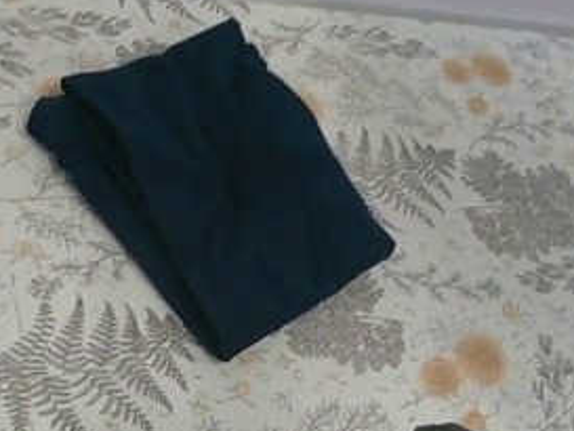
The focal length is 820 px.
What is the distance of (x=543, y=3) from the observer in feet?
2.82

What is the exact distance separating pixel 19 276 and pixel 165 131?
14.0 centimetres

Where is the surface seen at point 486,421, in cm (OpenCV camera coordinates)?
(13.5, 14.0, 55.9)

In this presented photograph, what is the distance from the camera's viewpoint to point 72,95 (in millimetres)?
555

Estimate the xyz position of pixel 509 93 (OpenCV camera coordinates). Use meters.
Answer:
(0.194, -0.104, 0.774)

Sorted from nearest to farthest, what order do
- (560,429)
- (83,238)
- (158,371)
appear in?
(158,371) → (83,238) → (560,429)

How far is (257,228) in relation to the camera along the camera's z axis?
0.53 meters

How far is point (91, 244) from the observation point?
0.52m

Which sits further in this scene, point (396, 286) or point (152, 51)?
point (152, 51)

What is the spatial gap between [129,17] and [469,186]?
0.30 m

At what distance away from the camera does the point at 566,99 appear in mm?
799

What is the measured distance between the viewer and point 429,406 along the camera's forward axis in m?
0.55

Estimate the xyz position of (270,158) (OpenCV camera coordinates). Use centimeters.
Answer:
(-1.3, -3.7, 56.4)

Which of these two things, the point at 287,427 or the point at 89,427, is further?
the point at 287,427

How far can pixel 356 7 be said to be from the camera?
2.526ft

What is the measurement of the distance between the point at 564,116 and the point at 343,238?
32.1 cm

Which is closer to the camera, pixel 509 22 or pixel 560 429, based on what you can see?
pixel 560 429

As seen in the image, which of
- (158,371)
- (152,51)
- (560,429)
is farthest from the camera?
(152,51)

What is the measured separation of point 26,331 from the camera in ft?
1.55

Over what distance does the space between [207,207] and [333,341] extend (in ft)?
0.40

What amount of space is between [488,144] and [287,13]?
0.20 meters

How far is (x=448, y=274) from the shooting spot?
24.54 inches

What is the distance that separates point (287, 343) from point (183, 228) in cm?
10.1
